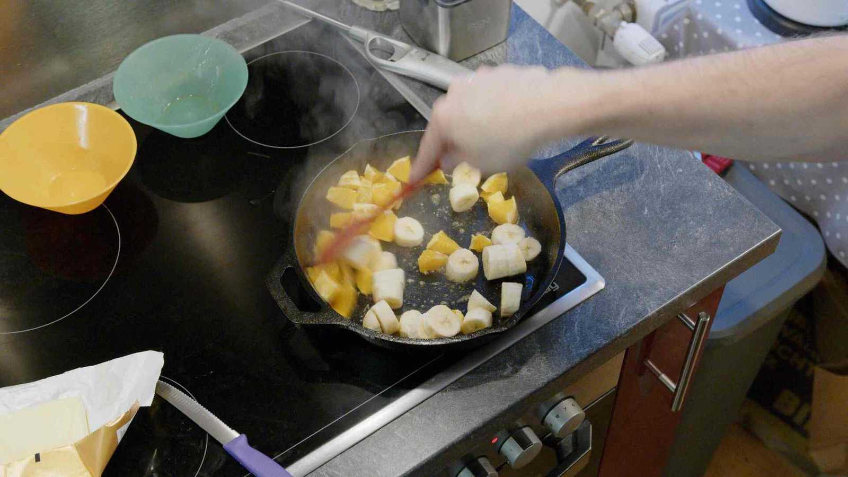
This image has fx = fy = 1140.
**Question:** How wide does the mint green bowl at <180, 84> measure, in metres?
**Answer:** about 0.16 m

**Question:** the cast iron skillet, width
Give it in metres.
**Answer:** about 0.24 m

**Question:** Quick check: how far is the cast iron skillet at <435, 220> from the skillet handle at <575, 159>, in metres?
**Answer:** about 0.17 m

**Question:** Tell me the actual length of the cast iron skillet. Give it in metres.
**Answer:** about 0.42 m

